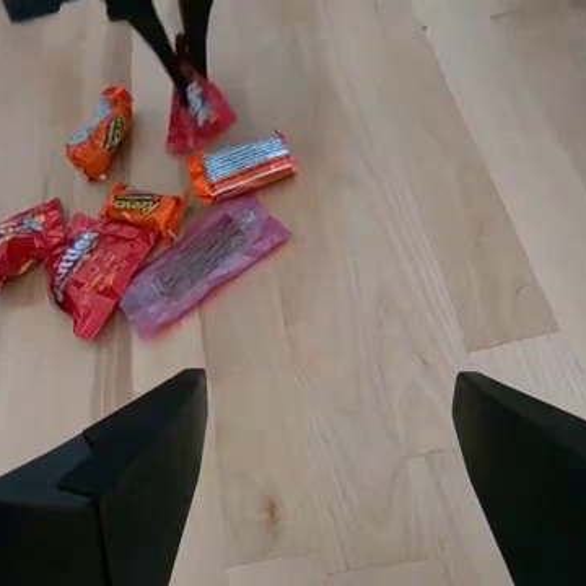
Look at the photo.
If the picture were mirrored horizontally, on which side of the orange candy near 148,210 would the red candy packet near 18,243 show up, right or left?
right
Are both of these false from the camera's view: 'the orange-wrapped candy near 95,144 is left of the gripper' and 'the gripper is right of the orange-wrapped candy near 95,144'?
no
Which way should the wrist camera pan, right or left, to bring the orange-wrapped candy near 95,144 to the middle of the image?
left
If the image is turned a quarter turn clockwise, does the red candy packet near 18,243 end up higher or lower than the orange candy near 148,210?
higher
